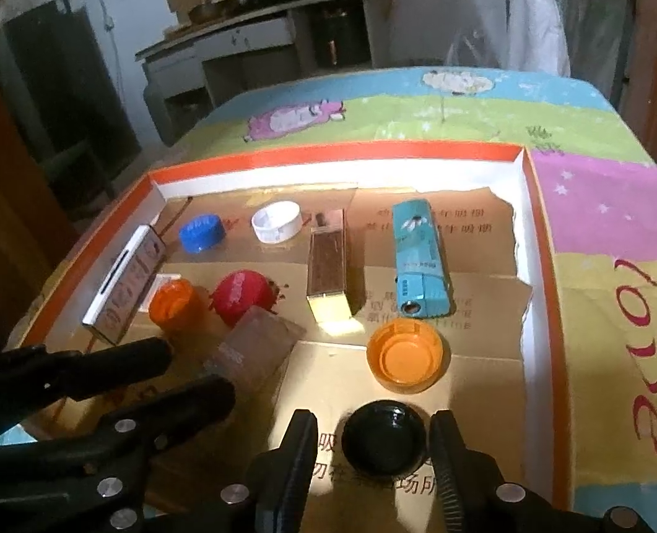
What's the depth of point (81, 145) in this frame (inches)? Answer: 52in
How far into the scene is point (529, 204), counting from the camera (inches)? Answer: 7in
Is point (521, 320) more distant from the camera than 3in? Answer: yes
